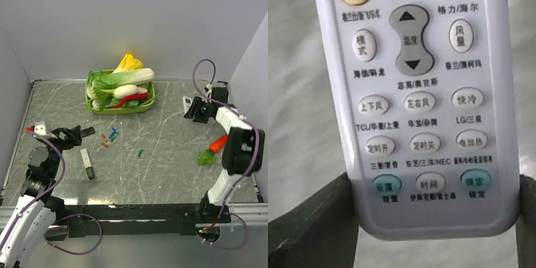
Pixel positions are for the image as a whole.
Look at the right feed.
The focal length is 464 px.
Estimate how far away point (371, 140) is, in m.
0.13
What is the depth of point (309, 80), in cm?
25.0
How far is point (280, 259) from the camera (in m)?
0.08
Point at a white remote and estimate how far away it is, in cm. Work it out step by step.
Pixel: (415, 26)
Opposite edges: (324, 47), (509, 34)
Apparent span = sqrt((509 - 324)^2 + (47 - 34)^2) = 185 px
Actual span: about 4.8 cm
Depth = focal length * actual span / apparent span = 464 * 4.8 / 185 = 12.0 cm
